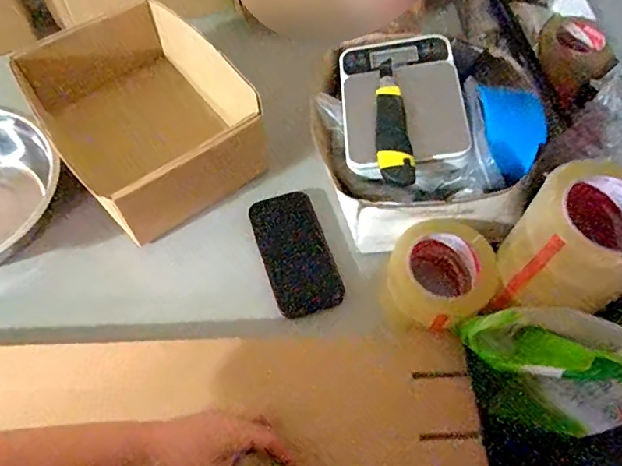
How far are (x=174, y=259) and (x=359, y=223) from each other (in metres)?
0.259

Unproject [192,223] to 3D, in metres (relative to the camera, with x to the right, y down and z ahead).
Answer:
(-0.157, -0.013, 0.652)

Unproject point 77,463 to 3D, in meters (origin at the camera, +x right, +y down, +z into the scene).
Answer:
(-0.175, 0.172, 0.369)

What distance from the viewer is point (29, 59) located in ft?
2.145

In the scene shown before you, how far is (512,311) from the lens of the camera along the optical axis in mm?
465

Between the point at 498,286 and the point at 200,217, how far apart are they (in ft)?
1.240

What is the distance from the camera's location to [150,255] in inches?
25.23

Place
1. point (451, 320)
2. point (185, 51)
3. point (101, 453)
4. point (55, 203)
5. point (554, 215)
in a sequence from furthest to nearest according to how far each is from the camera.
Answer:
point (185, 51)
point (55, 203)
point (451, 320)
point (554, 215)
point (101, 453)

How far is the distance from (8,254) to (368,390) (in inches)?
18.53

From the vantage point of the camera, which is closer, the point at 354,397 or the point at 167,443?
the point at 167,443

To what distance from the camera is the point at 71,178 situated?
2.105ft

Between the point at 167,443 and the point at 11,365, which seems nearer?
the point at 167,443

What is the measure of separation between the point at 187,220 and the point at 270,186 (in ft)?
0.395

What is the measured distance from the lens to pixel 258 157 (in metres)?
0.668

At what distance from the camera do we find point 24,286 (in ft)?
2.020

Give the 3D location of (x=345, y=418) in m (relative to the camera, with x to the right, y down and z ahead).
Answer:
(0.036, 0.190, 0.507)

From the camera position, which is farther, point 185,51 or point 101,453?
point 185,51

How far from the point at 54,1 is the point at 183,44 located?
209 mm

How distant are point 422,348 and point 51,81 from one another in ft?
1.955

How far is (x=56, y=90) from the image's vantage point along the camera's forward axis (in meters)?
0.677

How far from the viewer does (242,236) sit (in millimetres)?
687

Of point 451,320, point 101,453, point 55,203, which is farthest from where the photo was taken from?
point 55,203

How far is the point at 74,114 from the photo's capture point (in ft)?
2.242
